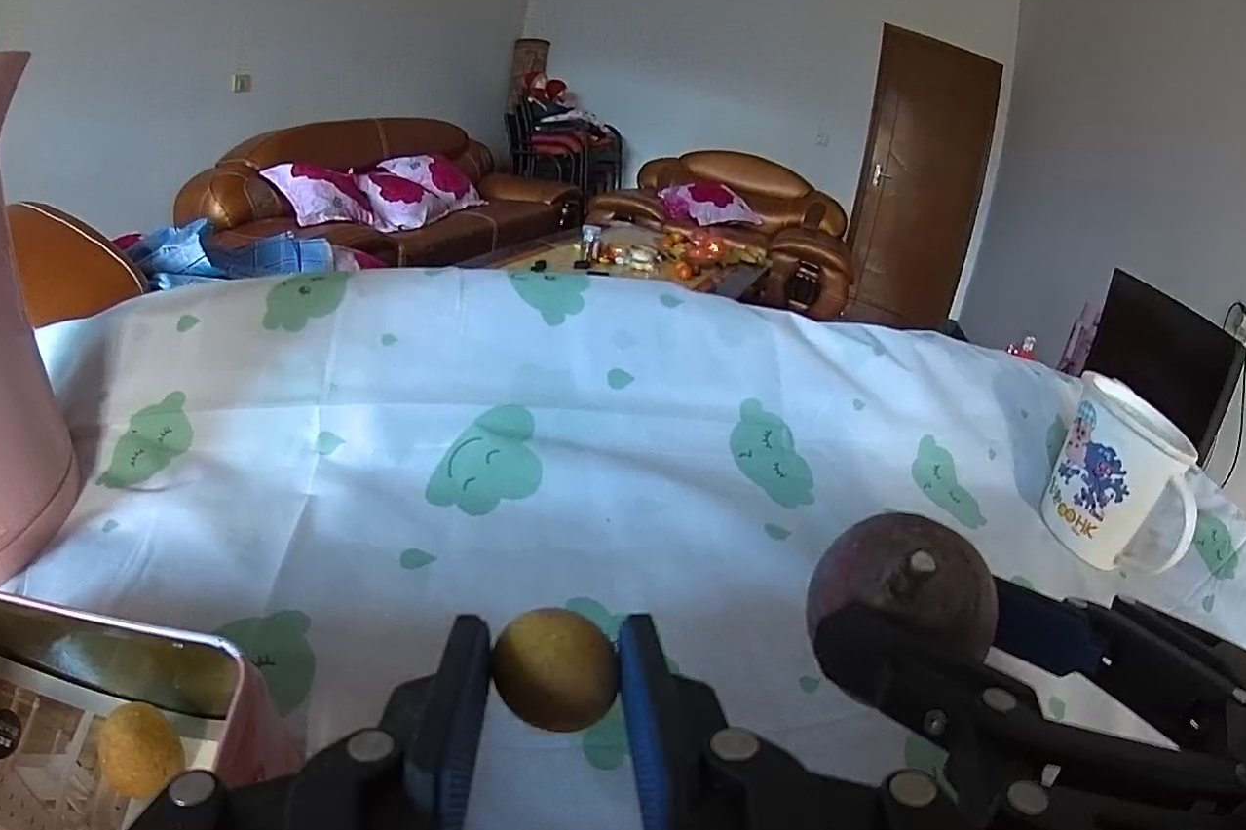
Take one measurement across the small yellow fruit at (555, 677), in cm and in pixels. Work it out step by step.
Actual size ≈ 2.5 cm
Edge pixels: (555, 608), (555, 732)
Size in the image = 732 - 608 = 124 px
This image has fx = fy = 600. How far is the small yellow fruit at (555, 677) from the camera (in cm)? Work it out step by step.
Depth = focal length · actual size / size in the image = 600 · 2.5 / 124 = 12.1 cm
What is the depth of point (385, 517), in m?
0.24
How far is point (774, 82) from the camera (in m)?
3.18
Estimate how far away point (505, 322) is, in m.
0.30
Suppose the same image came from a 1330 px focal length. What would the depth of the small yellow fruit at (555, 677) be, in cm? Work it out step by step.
Depth = focal length · actual size / size in the image = 1330 · 2.5 / 124 = 26.8 cm
